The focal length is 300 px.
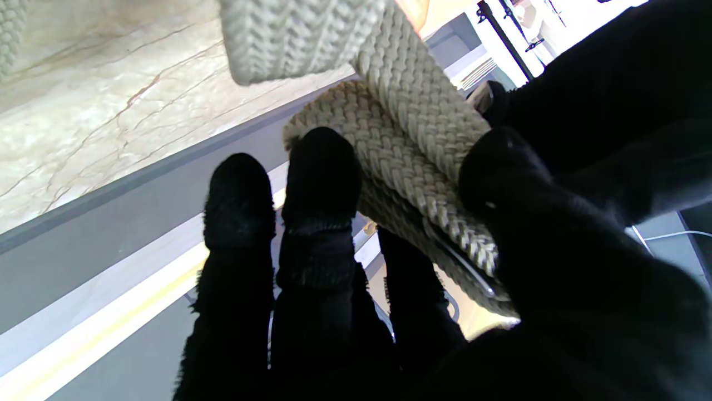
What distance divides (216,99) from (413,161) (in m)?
0.324

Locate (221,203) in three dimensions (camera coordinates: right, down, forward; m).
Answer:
(-0.036, 0.001, 0.083)

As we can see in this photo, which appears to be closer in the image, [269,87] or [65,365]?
[65,365]

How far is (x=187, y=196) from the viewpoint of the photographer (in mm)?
382

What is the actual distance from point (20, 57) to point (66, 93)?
0.142ft

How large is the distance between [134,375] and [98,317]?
6.7 centimetres

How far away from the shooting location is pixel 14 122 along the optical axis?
19.0 cm

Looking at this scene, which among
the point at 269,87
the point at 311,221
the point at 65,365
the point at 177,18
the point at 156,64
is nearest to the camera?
the point at 311,221

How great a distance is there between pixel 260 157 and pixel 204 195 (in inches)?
3.94

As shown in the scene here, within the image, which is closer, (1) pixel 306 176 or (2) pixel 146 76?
(1) pixel 306 176

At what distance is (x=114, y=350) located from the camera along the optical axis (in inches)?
11.41

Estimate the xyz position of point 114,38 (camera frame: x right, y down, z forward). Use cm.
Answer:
(-15.1, -10.1, 18.7)

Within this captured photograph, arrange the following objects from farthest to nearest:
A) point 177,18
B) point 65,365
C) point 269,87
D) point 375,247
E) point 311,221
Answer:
point 375,247 > point 269,87 > point 65,365 > point 177,18 > point 311,221

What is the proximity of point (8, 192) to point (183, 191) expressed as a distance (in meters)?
0.156

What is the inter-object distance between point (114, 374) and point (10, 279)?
0.132m

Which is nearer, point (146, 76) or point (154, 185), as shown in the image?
point (146, 76)

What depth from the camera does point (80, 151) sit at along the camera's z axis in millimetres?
261

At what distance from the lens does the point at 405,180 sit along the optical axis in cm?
9.6

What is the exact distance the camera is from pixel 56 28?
6.18 inches

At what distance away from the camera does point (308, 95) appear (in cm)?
54.9

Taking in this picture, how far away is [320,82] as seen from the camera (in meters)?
0.535

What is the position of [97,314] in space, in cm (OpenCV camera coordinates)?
(-25.4, 11.2, 29.5)

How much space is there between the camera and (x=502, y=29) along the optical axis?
3.198ft
